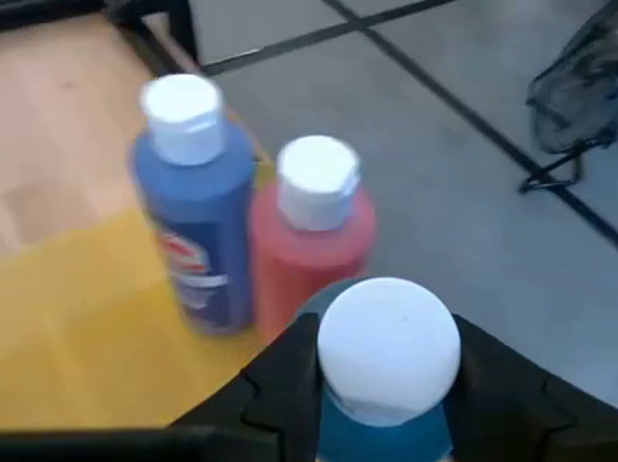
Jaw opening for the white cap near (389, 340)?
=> 2.7cm.
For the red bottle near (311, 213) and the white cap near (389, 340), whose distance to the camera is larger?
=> The red bottle.
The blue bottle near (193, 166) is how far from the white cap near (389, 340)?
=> 12.4cm.
